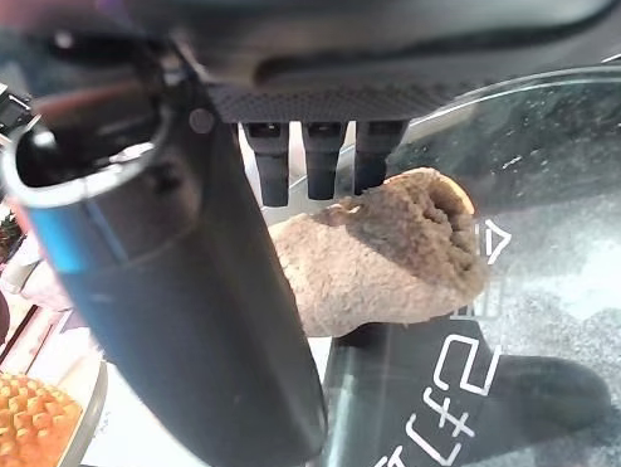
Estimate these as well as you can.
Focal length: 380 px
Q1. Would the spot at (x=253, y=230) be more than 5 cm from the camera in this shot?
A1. Yes.

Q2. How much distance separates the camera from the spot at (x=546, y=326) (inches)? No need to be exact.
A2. Approximately 6 in.

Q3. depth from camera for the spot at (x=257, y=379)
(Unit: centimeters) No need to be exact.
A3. Approximately 7 cm.

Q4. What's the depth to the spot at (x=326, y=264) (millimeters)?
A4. Approximately 167 mm.

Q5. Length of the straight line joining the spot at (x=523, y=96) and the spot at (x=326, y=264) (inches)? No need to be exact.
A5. Approximately 7 in.

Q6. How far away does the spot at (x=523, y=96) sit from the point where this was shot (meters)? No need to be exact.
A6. Approximately 0.23 m.

